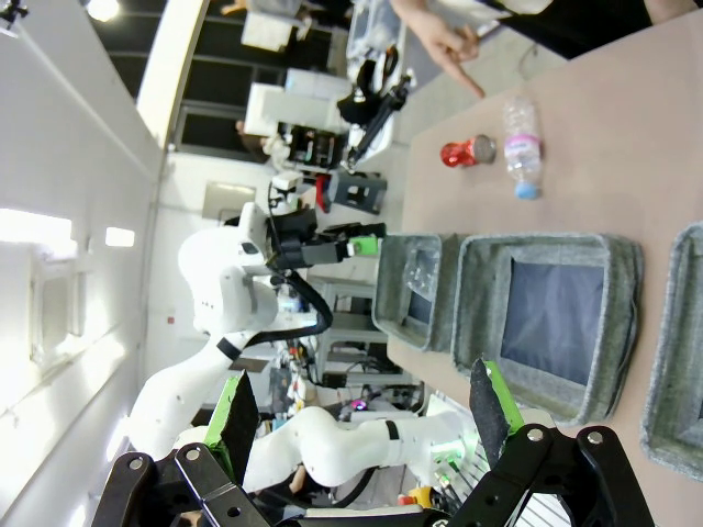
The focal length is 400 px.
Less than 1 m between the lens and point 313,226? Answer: Yes
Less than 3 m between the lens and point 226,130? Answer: No
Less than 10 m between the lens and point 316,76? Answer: Yes
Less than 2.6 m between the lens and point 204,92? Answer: No
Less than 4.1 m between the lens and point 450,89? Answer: Yes
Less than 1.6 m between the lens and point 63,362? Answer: No
